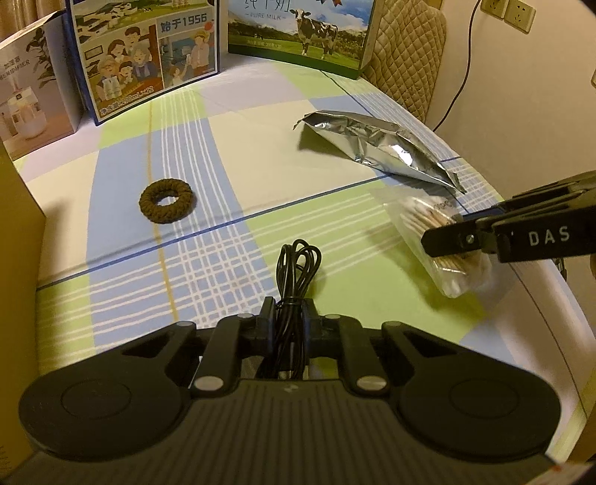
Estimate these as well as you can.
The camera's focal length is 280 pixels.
From the viewpoint of this photo, the swab bag at (421,216) is 175 mm away.
Measured from the camera, the crumpled silver foil pouch at (379,146) is 260 mm away.
From the viewpoint of this photo, the spot at (133,23) is 237 mm away.
Relative to the camera, the spot at (491,245) sits at a depth of 115 mm.
Straight-line distance, the swab bag at (421,216) to the crumpled silver foil pouch at (379,146): 115 mm.
Relative to the camera, the spot at (94,104) sits at a depth of 277 mm.
As the crow flies, the spot at (366,357) to the spot at (133,23) is 418 mm.
